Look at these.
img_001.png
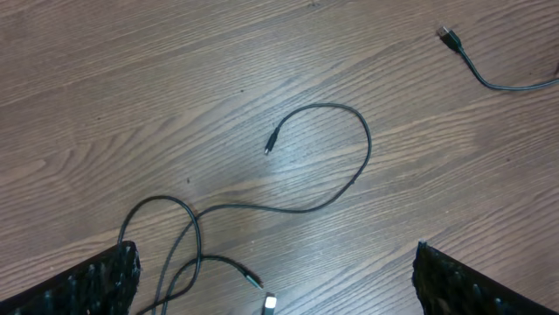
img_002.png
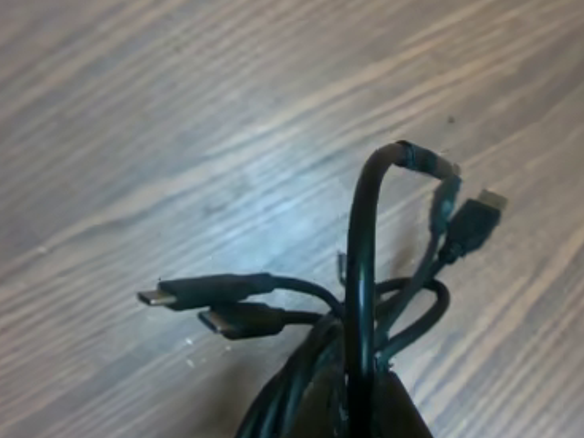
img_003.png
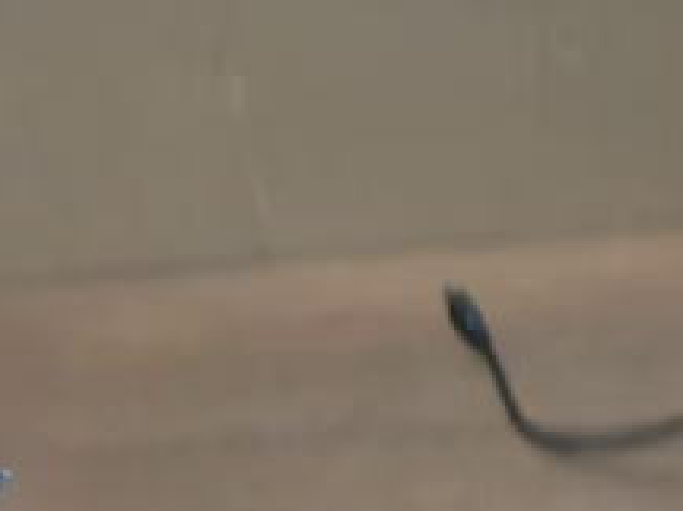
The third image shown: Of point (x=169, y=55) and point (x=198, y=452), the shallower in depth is point (x=198, y=452).
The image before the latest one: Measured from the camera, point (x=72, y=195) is 29.2 cm away.
